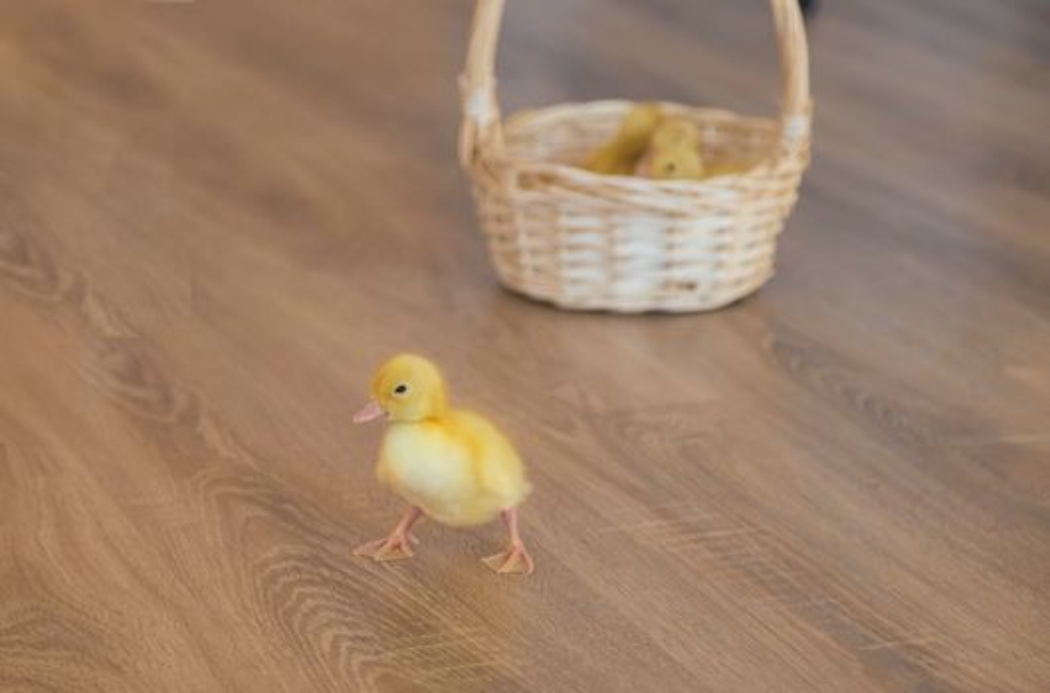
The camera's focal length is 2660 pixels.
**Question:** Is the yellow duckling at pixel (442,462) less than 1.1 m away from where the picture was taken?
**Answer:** No.

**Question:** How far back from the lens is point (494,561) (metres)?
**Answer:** 1.730 m.

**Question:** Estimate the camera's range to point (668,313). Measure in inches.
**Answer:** 83.9 in.

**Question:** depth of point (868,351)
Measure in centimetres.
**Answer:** 207.1 cm.

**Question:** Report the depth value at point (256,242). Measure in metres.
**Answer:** 2.256 m.

